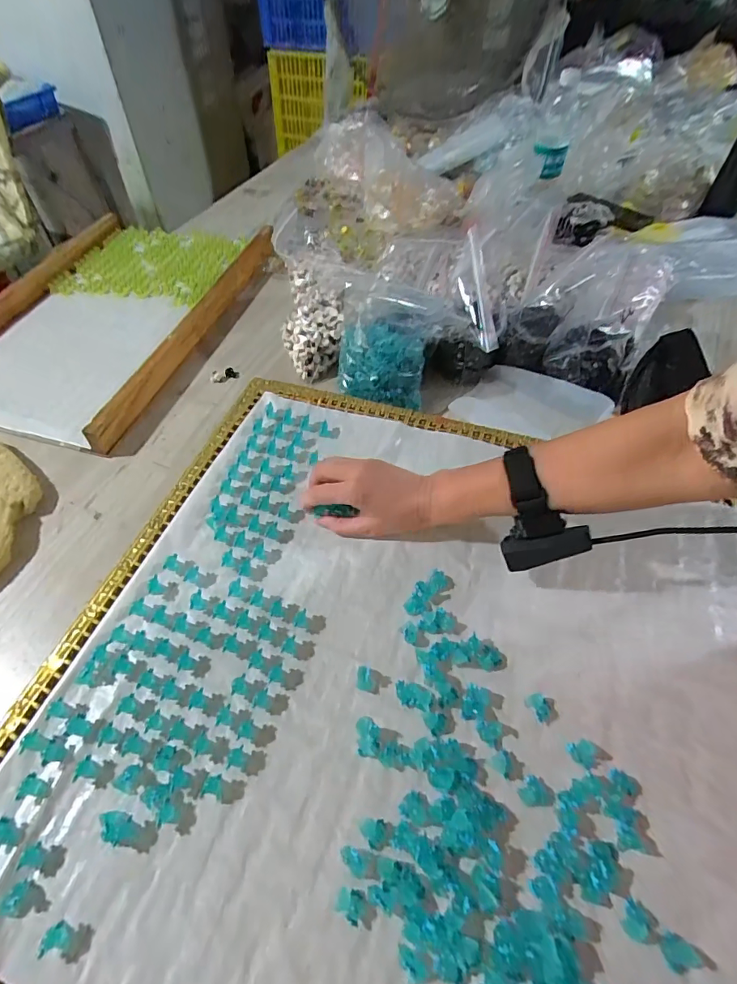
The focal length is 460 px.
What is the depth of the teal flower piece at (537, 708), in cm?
37.0
